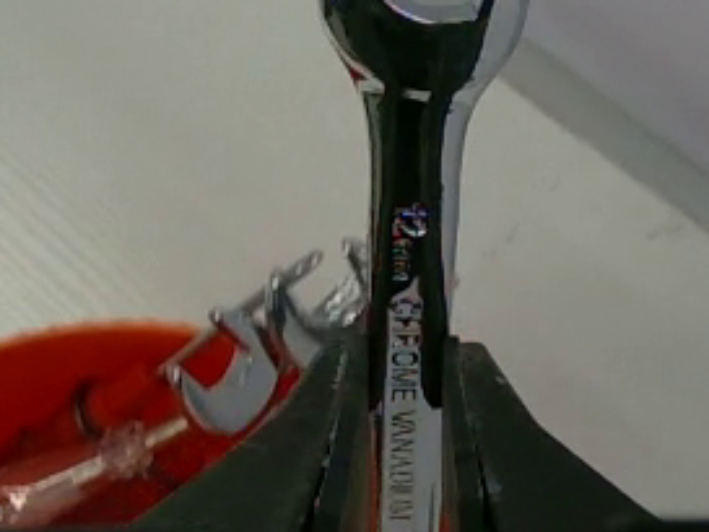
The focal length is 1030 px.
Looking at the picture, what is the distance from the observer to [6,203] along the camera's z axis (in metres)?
0.299

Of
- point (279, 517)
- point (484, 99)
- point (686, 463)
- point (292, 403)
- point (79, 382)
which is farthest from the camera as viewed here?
point (484, 99)

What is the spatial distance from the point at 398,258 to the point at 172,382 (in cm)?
5.6

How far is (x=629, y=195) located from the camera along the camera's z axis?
31.0 centimetres

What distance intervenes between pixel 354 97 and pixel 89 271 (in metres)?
0.095

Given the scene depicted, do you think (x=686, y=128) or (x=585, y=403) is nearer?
(x=585, y=403)

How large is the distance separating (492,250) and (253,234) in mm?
70

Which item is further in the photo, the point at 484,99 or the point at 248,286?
the point at 484,99

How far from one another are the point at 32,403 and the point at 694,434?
18.1 cm

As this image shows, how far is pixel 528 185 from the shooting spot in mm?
309

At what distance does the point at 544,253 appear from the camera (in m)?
0.302

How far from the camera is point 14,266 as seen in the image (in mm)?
293

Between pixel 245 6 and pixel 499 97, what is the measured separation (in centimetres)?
8.6

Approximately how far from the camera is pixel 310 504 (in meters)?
0.086

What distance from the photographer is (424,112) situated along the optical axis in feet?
0.418

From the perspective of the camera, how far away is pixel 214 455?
184mm

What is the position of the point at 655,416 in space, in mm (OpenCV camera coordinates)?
(85, 43, 288)

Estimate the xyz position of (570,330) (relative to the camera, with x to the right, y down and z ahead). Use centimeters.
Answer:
(6.3, 1.9, 29.5)

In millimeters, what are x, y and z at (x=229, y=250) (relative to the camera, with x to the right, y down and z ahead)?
(-36, -5, 297)

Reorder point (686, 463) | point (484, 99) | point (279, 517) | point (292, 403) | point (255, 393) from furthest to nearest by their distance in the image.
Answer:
point (484, 99)
point (686, 463)
point (255, 393)
point (292, 403)
point (279, 517)

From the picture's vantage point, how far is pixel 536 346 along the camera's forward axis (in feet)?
0.962

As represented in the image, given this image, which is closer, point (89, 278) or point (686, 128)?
point (89, 278)

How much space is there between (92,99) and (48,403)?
136 mm
